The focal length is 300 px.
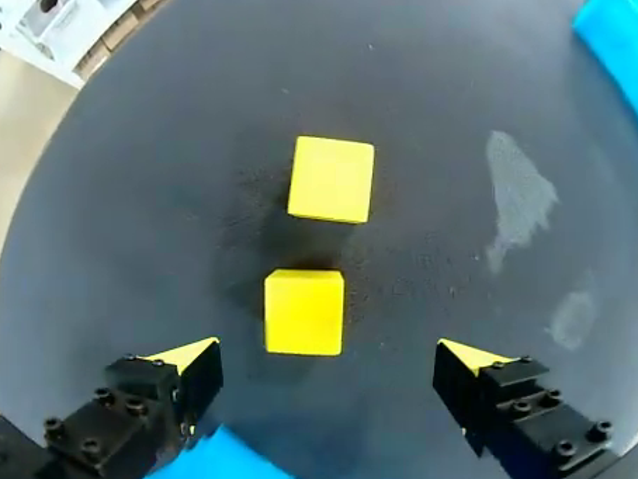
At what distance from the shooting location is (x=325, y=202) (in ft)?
0.36

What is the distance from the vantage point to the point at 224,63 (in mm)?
136

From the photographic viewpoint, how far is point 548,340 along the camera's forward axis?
138mm

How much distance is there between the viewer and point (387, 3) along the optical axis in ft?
0.44

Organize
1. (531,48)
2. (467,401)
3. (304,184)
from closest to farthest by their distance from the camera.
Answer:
(467,401), (304,184), (531,48)

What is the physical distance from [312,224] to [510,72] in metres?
0.15

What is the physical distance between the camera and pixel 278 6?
134mm

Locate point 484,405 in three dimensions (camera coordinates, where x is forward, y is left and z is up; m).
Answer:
(0.065, -0.046, -0.047)

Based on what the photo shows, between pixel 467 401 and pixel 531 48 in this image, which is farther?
pixel 531 48

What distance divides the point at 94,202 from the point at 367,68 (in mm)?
174

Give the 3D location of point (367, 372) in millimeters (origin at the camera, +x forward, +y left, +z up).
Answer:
(140, -25, -69)

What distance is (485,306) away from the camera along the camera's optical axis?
138mm

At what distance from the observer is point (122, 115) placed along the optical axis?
0.14m

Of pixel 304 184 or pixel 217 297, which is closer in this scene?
pixel 304 184

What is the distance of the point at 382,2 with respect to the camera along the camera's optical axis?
0.437ft

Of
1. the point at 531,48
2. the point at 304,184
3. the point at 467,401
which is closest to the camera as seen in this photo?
the point at 467,401

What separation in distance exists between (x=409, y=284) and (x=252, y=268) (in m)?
0.08

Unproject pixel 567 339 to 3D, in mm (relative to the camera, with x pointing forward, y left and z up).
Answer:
(138, -166, -68)

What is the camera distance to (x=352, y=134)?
136 mm

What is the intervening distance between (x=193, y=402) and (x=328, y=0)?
207mm

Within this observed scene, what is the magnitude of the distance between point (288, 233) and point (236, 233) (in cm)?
2.5

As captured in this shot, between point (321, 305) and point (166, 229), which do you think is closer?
point (321, 305)

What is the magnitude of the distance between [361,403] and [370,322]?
0.05m
